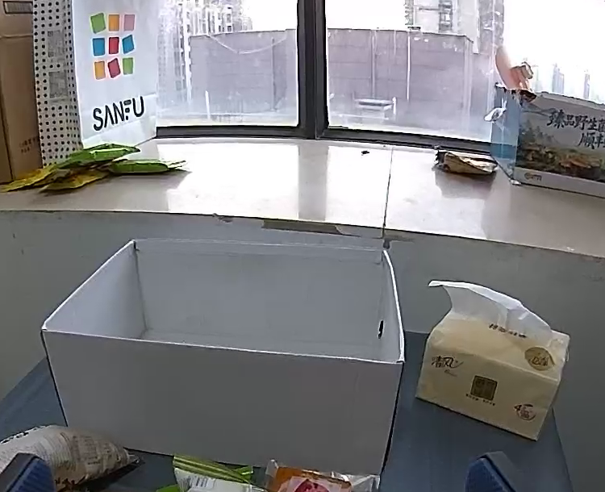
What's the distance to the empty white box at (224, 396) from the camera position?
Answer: Roughly 360 millimetres.
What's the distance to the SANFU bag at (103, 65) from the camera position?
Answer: Roughly 901 millimetres.
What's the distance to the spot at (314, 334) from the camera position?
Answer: Roughly 556 millimetres.
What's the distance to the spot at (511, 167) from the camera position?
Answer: Roughly 816 millimetres.
